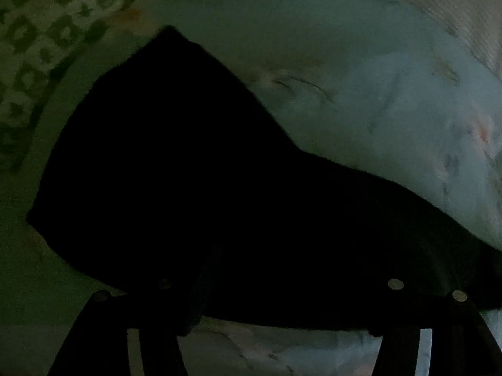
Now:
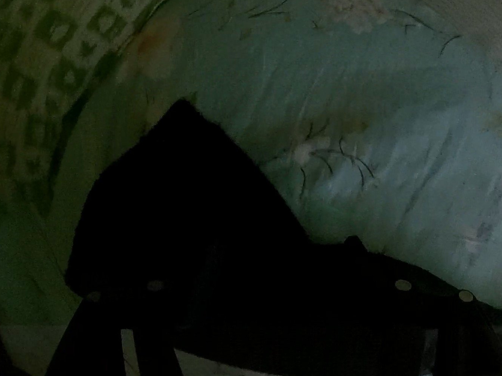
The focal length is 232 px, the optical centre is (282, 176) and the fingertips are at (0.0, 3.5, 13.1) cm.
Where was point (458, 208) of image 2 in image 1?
[419, 139]
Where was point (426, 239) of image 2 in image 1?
[395, 161]
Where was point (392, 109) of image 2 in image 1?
[341, 51]
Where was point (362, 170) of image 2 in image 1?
[321, 96]
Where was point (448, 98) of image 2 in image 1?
[391, 45]
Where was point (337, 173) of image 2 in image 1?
[299, 96]
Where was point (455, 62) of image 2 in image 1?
[394, 19]
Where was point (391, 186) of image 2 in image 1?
[350, 111]
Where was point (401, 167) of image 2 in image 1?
[357, 97]
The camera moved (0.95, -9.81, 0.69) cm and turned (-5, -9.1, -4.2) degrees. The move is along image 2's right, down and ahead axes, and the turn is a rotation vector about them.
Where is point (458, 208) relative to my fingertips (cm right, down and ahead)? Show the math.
Match in image 1: (419, 139)
Lens distortion: too large to triangulate
Depth ≈ 20.3 cm
Right of the camera ≈ 19.6 cm
Down from the camera ≈ 3.6 cm
From the fingertips = (right, down, depth) - fingertips = (19.6, 3.6, 20.3) - (0.0, 3.5, 13.1) = (19.6, 0.1, 7.2) cm
If I closed now, would that point be between the fingertips? no
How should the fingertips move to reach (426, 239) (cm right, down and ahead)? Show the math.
Match in image 1: (395, 161)
Lens distortion: too large to triangulate
Depth ≈ 21.5 cm
Right of the camera ≈ 16.0 cm
Down from the camera ≈ 7.0 cm
From the fingertips = (right, down, depth) - fingertips = (16.0, 7.0, 21.5) - (0.0, 3.5, 13.1) = (16.0, 3.5, 8.4) cm
If I closed now, would that point be between the fingertips? no
